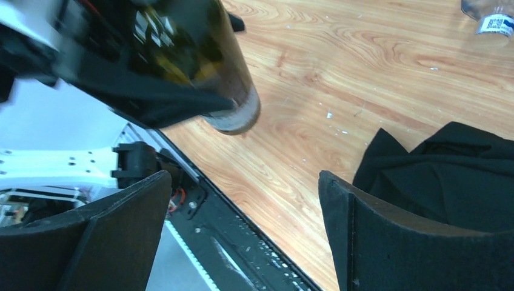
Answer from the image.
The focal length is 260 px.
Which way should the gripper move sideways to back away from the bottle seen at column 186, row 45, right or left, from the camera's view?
Right
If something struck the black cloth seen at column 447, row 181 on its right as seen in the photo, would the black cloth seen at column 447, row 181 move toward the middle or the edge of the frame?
The middle
